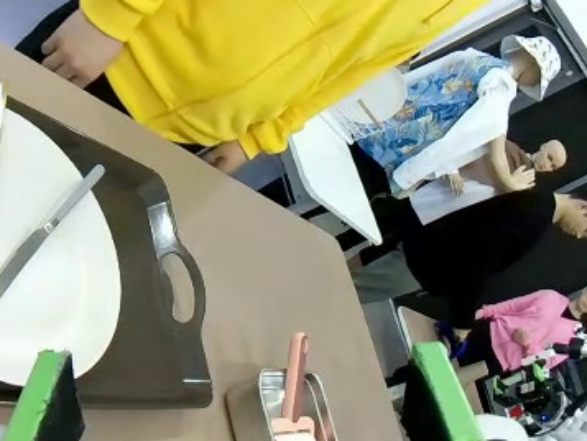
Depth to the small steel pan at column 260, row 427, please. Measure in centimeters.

about 63.5 centimeters

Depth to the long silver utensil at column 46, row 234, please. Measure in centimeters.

about 48.8 centimeters

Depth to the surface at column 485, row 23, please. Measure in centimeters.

about 410.2 centimeters

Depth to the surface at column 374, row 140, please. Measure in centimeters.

about 230.7 centimeters

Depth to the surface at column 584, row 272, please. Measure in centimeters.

about 386.6 centimeters

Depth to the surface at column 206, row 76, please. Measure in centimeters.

about 78.3 centimeters

